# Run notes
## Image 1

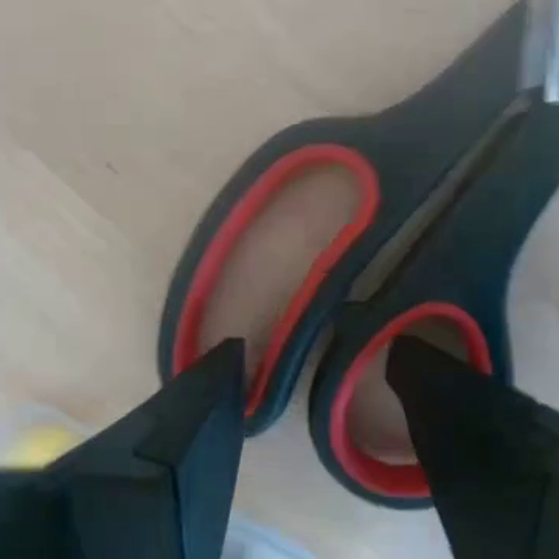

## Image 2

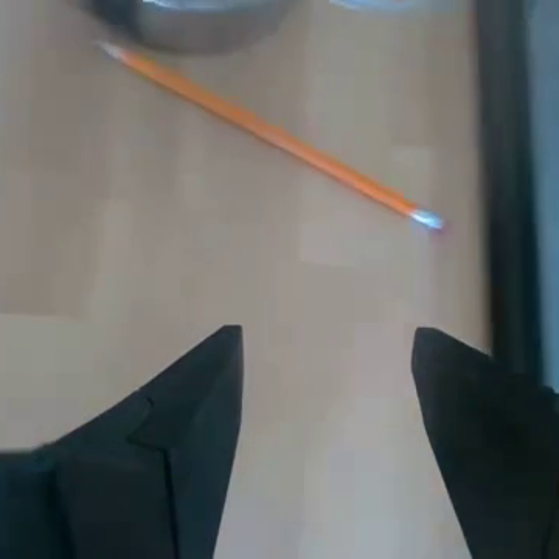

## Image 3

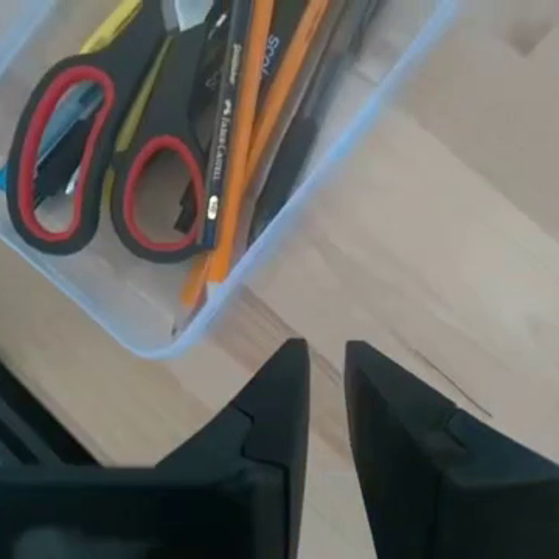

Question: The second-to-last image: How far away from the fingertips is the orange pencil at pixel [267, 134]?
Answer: approximately 6.4in

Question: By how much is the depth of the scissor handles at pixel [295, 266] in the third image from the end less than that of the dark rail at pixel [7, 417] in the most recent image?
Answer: 4.3in

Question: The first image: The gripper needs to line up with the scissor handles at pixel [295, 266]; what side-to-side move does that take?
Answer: left by 0.3in

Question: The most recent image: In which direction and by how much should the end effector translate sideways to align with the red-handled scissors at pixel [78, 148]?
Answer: left by 3.6in

